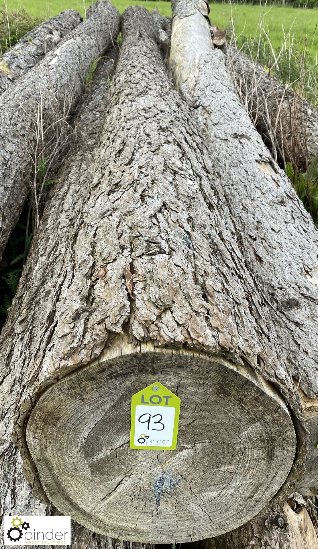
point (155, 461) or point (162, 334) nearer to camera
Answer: point (162, 334)
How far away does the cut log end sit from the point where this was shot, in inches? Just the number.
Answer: 33.5
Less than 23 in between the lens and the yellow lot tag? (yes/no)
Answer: no
